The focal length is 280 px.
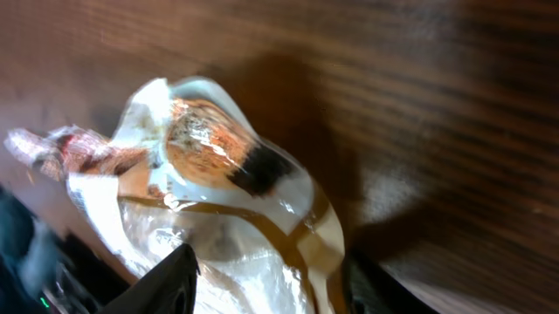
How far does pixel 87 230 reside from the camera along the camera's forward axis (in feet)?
0.930

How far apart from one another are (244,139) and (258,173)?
11mm

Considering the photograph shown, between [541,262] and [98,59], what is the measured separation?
173 mm

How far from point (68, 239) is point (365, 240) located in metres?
0.391

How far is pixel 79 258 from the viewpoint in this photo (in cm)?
31.6

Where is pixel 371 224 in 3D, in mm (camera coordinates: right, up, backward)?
(29, -21, -87)

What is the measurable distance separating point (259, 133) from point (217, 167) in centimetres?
1.8

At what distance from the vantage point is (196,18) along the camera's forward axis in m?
0.089

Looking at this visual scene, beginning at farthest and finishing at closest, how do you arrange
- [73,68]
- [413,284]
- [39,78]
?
[39,78] → [73,68] → [413,284]

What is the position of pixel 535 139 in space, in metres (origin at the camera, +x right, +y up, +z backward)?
(0.051, 0.003, -0.056)

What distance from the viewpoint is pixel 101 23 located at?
11.7 centimetres

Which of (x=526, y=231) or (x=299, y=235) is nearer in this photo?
(x=526, y=231)

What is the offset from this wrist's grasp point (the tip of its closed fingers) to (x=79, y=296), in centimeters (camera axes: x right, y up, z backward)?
(-20.4, -11.1, -19.6)

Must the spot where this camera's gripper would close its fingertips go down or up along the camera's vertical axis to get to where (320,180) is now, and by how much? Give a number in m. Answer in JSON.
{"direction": "up", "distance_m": 0.027}

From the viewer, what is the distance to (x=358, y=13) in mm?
63

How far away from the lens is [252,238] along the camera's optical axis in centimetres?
9.2

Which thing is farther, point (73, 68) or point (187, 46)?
point (73, 68)

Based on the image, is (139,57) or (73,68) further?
(73,68)

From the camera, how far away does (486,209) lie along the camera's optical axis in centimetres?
6.7

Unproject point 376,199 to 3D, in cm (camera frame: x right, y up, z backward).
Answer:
(2.9, -1.3, -8.2)

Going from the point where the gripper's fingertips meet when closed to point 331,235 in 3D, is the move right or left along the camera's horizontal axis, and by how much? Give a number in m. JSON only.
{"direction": "right", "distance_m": 0.018}

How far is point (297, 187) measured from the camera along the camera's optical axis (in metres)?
0.088

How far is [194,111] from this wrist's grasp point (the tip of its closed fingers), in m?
0.057

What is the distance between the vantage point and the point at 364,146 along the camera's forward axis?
3.02 inches

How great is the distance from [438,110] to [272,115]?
0.046 meters

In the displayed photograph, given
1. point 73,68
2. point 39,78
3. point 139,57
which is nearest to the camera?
point 139,57

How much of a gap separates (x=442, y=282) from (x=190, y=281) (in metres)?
0.077
